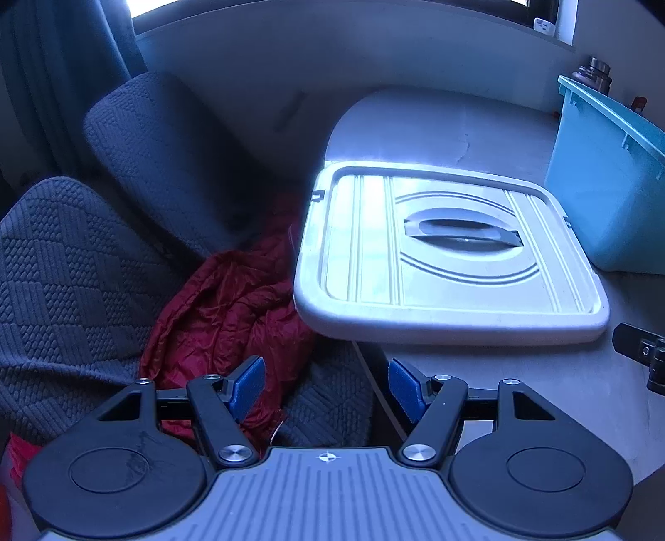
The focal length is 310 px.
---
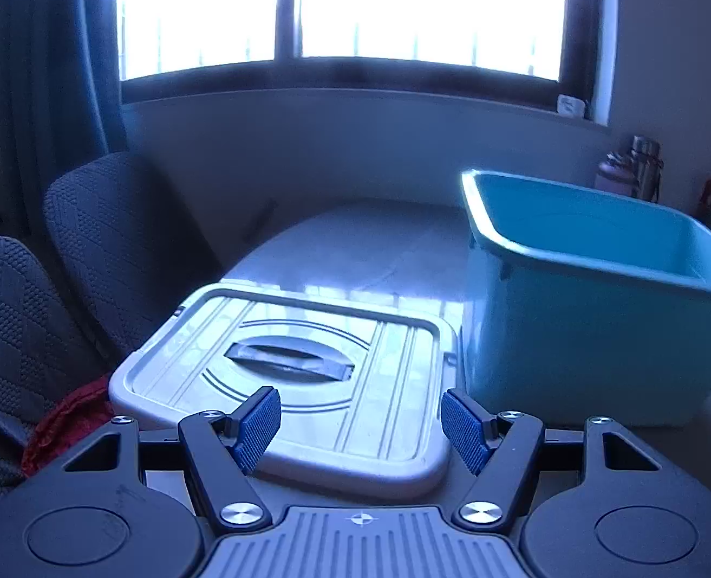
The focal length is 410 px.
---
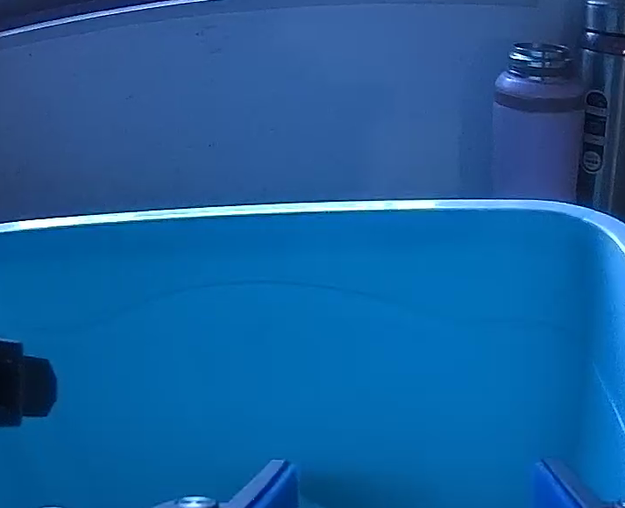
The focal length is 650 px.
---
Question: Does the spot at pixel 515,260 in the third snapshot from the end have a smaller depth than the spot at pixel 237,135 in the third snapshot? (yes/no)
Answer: yes

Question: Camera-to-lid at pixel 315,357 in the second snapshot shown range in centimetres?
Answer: 38.6cm

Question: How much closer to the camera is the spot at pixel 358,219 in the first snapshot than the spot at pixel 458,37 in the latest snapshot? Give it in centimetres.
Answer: 30.2cm

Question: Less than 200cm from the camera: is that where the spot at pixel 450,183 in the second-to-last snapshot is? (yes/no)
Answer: yes

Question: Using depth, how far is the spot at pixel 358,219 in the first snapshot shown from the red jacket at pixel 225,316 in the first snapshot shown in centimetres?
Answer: 31.8cm

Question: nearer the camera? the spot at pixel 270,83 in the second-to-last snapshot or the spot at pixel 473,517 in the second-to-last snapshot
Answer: the spot at pixel 473,517 in the second-to-last snapshot

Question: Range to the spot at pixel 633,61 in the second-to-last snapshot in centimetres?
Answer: 59.2cm

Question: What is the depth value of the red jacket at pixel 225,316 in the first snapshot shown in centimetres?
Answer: 51.2cm

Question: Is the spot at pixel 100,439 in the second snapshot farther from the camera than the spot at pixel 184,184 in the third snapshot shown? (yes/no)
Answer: no

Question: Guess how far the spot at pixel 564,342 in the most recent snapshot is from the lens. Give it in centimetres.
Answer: 25.7cm

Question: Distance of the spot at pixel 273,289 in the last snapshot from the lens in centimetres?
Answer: 27.3cm

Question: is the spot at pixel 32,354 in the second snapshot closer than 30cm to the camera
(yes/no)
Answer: no

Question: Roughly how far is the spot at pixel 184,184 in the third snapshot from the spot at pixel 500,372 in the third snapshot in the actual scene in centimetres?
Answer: 50.3cm

